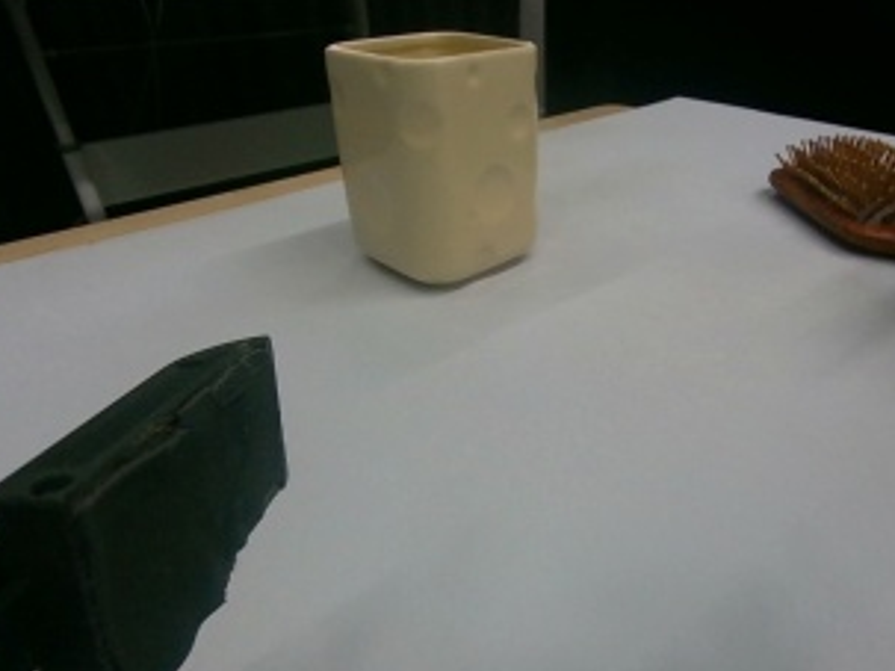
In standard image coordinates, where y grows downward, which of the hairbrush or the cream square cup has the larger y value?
the hairbrush

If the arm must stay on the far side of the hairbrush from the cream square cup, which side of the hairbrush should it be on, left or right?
right

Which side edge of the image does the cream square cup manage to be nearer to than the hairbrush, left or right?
left

